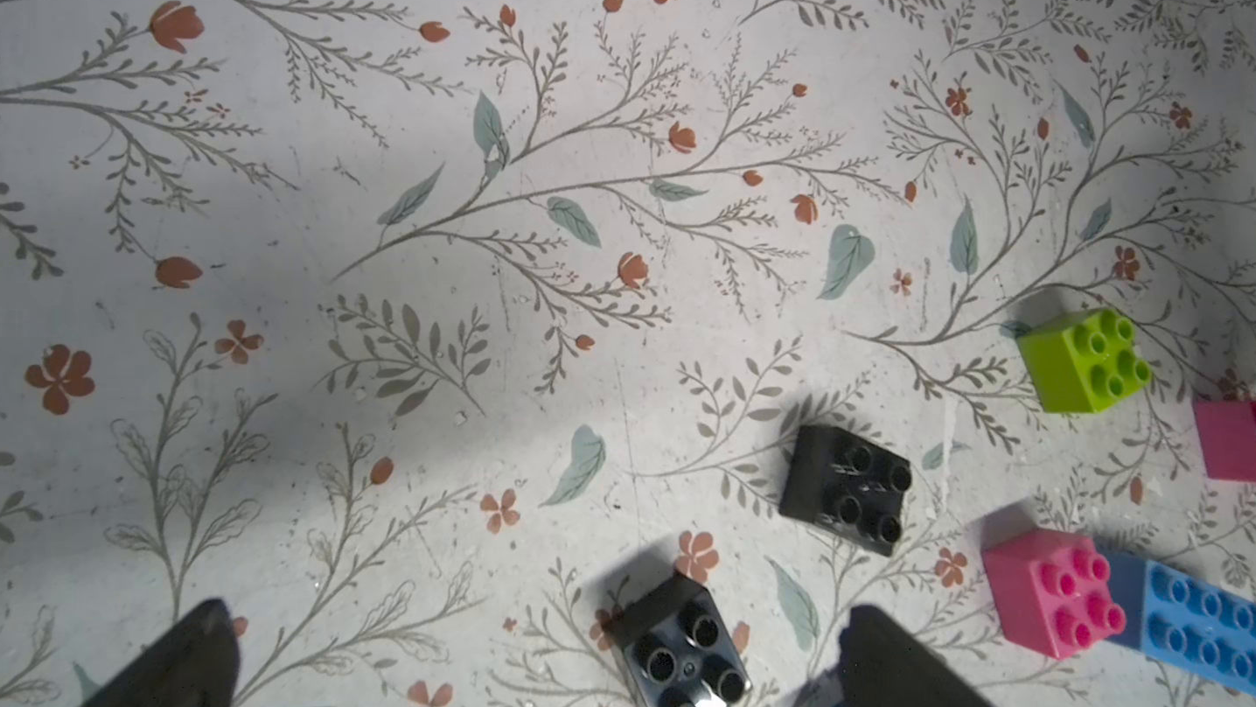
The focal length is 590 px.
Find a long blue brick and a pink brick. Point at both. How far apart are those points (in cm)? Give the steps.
Long blue brick: pixel (1193, 624), depth ≈ 22.2 cm
Pink brick: pixel (1047, 570), depth ≈ 21.0 cm
Difference in the image plane ≈ 7.0 cm
Depth difference = 22.2 − 21.0 = 1.2 cm
Distance = √(difference in the image plane² + depth difference²) = √(7.0² + 1.2²) = 7.1 cm
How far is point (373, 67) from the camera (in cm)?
19.9
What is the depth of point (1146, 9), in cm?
30.0
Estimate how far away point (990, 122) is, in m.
0.262
